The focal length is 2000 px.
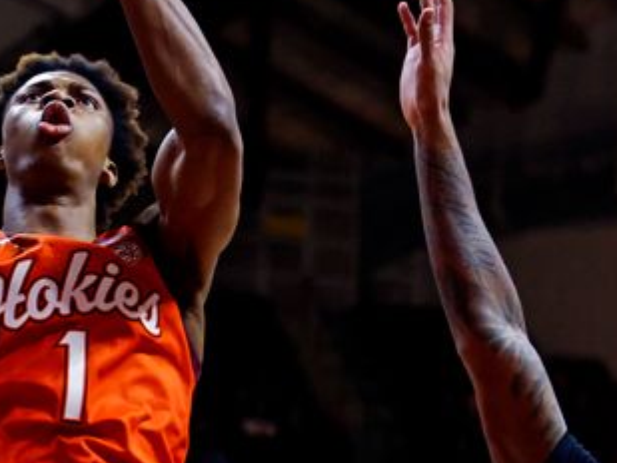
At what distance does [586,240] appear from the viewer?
16126 millimetres

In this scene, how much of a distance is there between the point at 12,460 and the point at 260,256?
46.8 feet

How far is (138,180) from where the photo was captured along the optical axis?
12.7 feet

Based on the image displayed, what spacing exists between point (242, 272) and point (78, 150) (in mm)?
13860

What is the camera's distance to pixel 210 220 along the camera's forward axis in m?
3.22

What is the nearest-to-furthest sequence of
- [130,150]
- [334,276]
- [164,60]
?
1. [164,60]
2. [130,150]
3. [334,276]

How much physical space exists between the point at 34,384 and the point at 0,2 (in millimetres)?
11011

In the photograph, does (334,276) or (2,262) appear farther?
(334,276)

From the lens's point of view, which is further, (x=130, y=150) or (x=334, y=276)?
(x=334, y=276)

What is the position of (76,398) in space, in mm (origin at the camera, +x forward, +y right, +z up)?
(3009, -346, -249)

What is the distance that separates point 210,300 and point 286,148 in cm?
210

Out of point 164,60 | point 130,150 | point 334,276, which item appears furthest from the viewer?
point 334,276

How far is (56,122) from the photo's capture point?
3.38 metres

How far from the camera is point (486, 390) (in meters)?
3.27

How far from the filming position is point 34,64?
369cm

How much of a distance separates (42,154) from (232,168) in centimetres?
36

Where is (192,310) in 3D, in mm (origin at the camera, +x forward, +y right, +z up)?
(3260, -188, -128)

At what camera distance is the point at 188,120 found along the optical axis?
125 inches

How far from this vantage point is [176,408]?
3.13 metres

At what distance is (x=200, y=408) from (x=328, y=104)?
3.67 m

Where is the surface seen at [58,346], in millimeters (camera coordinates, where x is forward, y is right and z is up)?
(3063, -380, -175)

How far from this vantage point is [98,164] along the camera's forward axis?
3.43 m
